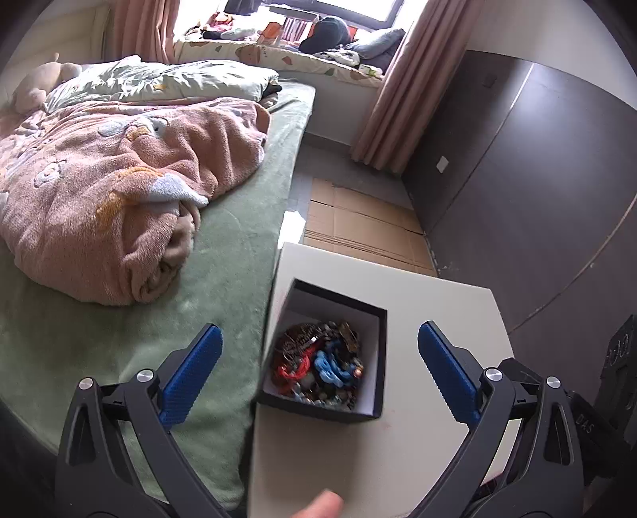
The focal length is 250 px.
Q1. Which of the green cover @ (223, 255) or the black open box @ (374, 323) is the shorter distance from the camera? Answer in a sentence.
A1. Measured from the camera, the closer of the green cover @ (223, 255) and the black open box @ (374, 323) is the black open box.

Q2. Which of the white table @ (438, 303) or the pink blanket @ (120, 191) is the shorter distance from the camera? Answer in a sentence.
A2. Measured from the camera, the closer of the white table @ (438, 303) and the pink blanket @ (120, 191) is the pink blanket.

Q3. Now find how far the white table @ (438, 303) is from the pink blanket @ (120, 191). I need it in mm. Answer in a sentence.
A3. A straight line from the pink blanket @ (120, 191) to the white table @ (438, 303) would be 472mm long.

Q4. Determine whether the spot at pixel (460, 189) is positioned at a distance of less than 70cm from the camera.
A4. no

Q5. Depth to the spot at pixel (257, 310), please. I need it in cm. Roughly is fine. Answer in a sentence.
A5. Seen from the camera, the spot at pixel (257, 310) lies at a depth of 27cm.

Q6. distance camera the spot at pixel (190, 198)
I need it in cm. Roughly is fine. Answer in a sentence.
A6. The distance between the lens and the spot at pixel (190, 198) is 28cm.

